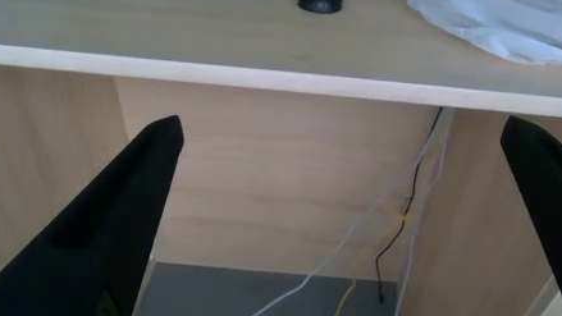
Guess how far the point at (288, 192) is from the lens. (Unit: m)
The depth is 1.086 m.
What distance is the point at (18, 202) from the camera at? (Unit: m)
The point at (18, 202) sits about 0.710 m away.
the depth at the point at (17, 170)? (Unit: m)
Close to 0.692 m.
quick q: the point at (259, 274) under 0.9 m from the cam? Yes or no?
No
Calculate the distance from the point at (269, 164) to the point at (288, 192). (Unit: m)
I'd say 0.102 m.
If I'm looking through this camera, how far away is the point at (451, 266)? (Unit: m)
0.818 m or so.
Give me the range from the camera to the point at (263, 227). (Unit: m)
Around 1.182 m.
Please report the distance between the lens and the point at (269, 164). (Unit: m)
Maybe 1.034 m.
